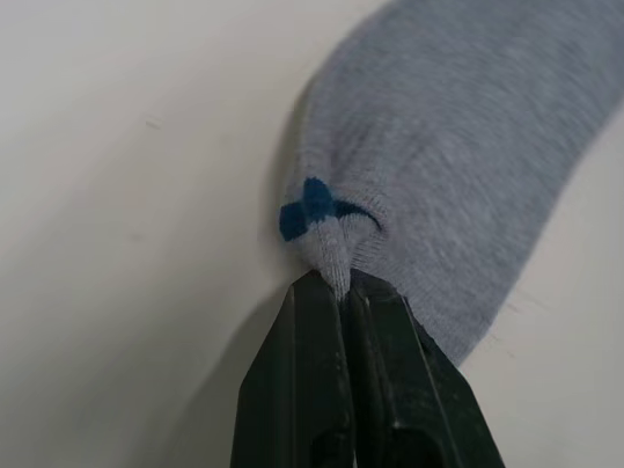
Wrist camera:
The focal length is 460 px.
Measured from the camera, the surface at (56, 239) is 3.6 inches away.
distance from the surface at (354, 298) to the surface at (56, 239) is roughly 2.5 inches
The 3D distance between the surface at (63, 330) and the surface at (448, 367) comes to 2.8 inches.
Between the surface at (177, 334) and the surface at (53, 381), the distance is 0.9 inches.
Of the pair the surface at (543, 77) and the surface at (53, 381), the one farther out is the surface at (543, 77).
